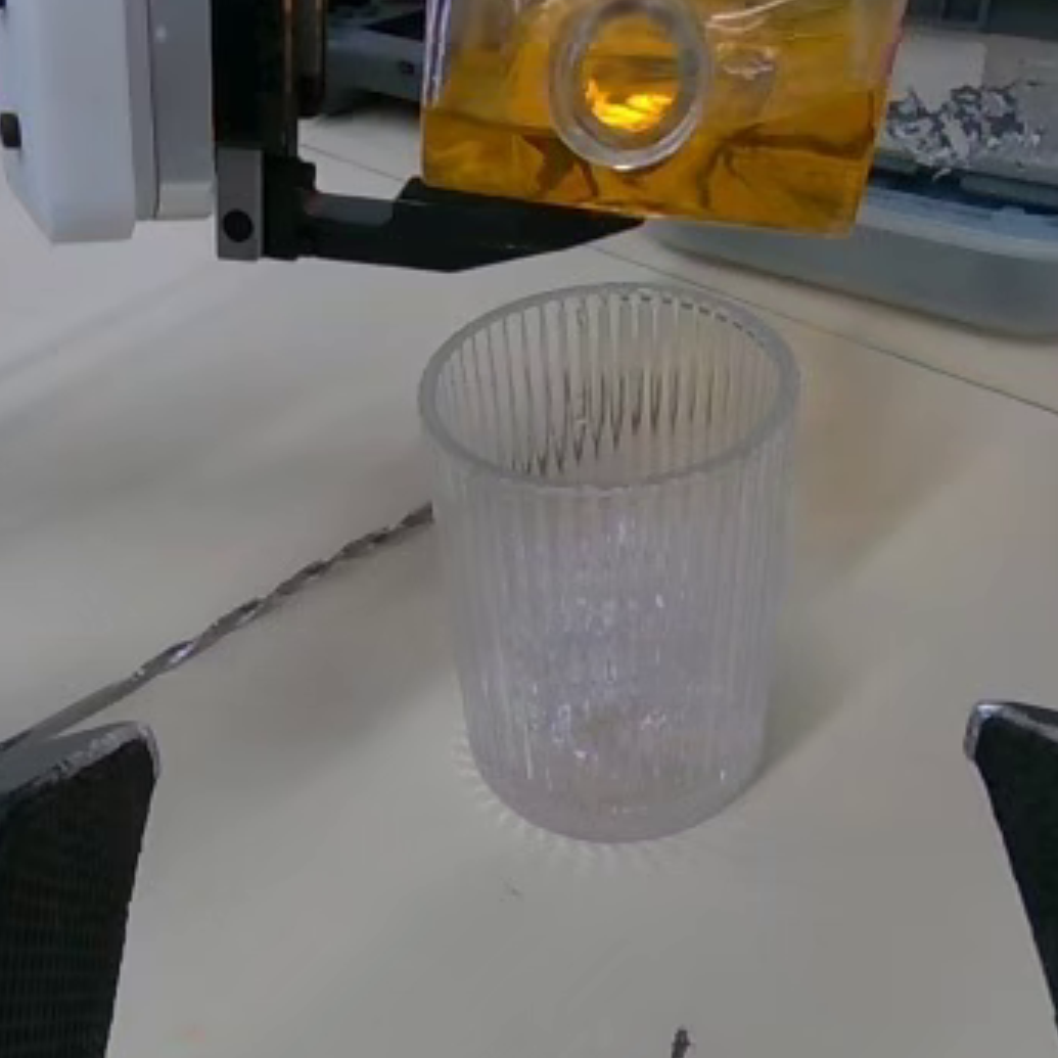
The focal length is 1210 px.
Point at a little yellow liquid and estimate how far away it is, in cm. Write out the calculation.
Position in the image: (789, 96)
Opposite edges: (442, 55), (885, 97)
Span in the image = √((885 - 442)² + (97 - 55)²) = 445 px
True span ≈ 7.8 cm
Distance = focal length · true span / span in the image = 1210 · 7.8 / 445 = 21.2 cm
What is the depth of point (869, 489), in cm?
33.2
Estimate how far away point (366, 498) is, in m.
0.350
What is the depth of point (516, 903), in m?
0.248
